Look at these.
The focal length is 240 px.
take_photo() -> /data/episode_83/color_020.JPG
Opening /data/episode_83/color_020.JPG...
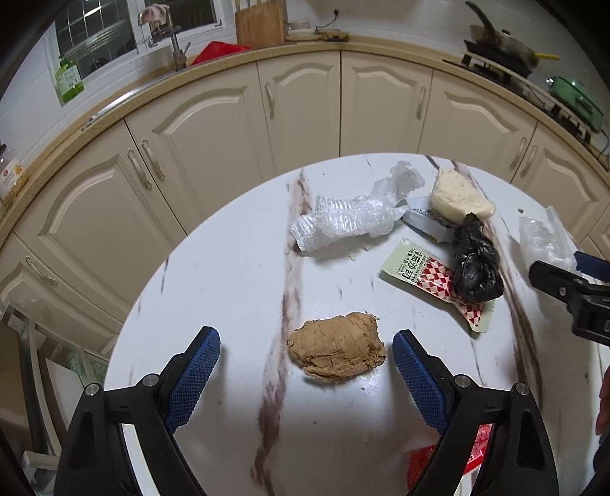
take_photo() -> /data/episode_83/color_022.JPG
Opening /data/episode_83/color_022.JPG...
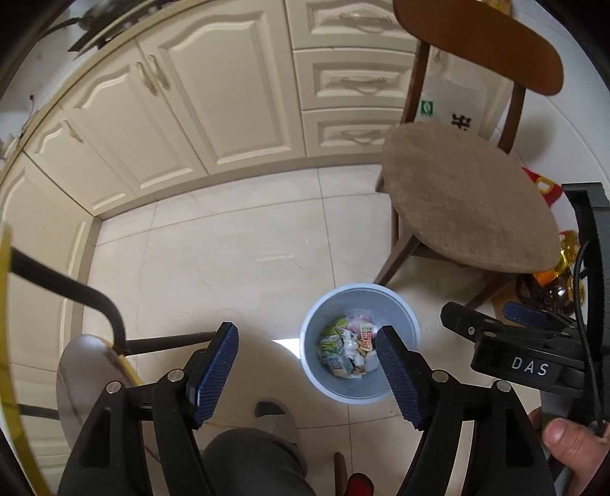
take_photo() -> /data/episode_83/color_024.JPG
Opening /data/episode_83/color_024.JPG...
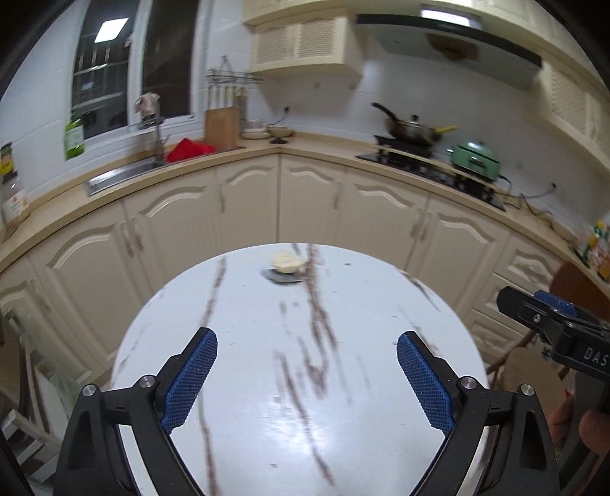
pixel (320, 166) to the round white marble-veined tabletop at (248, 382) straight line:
116.6cm.
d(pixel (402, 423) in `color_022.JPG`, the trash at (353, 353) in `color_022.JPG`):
30.3cm.
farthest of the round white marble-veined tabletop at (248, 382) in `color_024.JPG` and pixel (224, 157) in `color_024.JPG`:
Pixel (224, 157) in `color_024.JPG`.
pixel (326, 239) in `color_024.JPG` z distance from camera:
141.4cm.
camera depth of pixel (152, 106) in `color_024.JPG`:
85.7cm.
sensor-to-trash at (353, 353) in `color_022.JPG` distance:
63.2cm.
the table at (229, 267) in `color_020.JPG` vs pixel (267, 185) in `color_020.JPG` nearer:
The table at (229, 267) in `color_020.JPG`.
